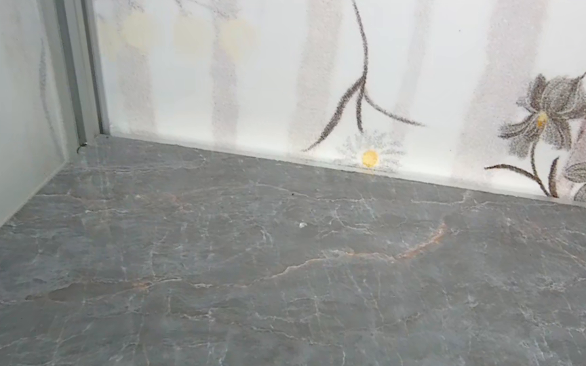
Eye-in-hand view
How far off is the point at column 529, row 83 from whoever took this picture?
456 mm

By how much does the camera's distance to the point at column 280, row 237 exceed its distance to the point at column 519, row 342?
79 mm

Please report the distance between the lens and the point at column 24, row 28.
441 mm

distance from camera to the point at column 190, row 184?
457 mm

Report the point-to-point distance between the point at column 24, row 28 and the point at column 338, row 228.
329 mm

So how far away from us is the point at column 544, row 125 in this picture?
476 mm

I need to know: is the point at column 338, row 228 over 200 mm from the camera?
Yes

